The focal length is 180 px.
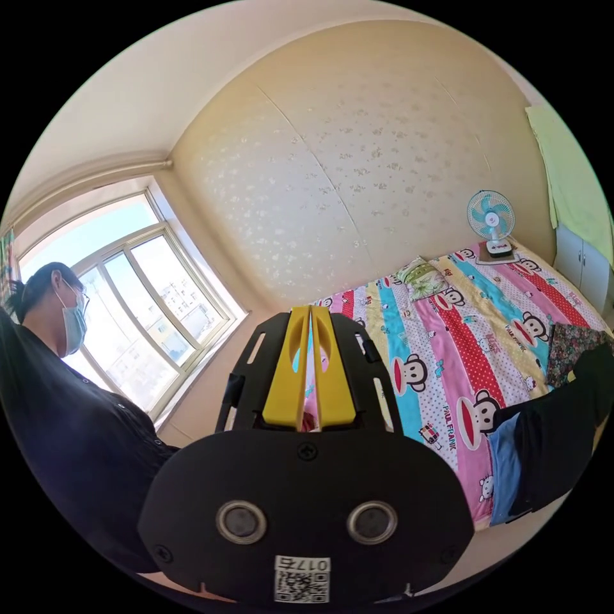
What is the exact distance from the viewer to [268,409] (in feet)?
0.20

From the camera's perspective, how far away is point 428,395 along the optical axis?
632 mm

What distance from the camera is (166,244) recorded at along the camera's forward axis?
5.659 ft

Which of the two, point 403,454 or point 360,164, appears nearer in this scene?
point 403,454

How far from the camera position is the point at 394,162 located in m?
1.07

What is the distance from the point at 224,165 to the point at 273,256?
1.23m

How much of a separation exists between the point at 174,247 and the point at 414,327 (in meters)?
2.61

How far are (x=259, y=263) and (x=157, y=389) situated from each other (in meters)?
1.79

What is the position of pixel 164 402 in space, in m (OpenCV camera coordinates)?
(-1.326, 0.835, 1.246)

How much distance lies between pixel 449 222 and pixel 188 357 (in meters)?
2.94

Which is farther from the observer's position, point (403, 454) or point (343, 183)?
point (343, 183)

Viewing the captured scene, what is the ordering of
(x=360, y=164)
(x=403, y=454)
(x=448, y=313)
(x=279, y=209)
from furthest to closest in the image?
(x=279, y=209) > (x=360, y=164) > (x=448, y=313) > (x=403, y=454)

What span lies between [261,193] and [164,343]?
1856 mm

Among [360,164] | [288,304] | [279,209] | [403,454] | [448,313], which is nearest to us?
[403,454]

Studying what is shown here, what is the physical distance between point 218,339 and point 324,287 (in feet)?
4.46

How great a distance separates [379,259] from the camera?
161.6 centimetres

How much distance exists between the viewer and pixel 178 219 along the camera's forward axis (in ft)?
5.43

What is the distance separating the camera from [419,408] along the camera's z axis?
0.62m

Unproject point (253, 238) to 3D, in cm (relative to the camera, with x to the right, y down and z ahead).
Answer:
(-60.2, -87.1, 190.9)

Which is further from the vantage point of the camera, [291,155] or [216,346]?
[216,346]

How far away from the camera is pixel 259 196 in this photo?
1596mm

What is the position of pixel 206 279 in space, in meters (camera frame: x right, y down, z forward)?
(-1.254, -0.426, 2.029)

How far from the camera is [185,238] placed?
177.4 centimetres
